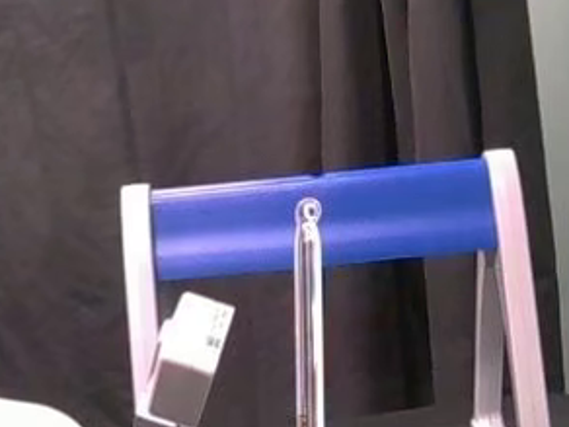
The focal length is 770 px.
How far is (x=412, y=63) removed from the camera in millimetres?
940

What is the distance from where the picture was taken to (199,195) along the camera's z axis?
22.73 inches

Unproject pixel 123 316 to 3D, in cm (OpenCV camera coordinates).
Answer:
(-28.5, 18.2, 135.5)

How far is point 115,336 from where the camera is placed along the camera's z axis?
136.5 cm

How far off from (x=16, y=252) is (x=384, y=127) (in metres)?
0.72

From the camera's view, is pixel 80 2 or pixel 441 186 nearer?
pixel 441 186

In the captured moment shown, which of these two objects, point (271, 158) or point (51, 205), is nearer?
point (271, 158)

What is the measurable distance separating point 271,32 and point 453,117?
386mm

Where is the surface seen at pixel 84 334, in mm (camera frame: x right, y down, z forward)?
(-360, 218, 1379)

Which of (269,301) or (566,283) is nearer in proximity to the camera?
(269,301)

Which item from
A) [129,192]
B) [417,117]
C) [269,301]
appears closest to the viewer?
[129,192]

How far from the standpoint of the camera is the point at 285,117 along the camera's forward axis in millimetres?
1190

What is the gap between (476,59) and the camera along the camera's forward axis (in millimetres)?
902

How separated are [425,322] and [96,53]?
692 millimetres

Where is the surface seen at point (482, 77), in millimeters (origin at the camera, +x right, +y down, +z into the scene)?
(231, -160, 901)

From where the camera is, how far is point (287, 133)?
1192 mm

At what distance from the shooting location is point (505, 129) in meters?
0.91

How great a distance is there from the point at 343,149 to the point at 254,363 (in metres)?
0.39

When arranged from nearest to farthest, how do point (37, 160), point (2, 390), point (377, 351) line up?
point (377, 351), point (37, 160), point (2, 390)

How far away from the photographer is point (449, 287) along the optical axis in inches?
38.53

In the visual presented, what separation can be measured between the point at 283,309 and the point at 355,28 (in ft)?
1.45

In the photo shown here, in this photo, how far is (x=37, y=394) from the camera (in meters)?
1.42

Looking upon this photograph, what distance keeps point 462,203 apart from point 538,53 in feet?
2.92
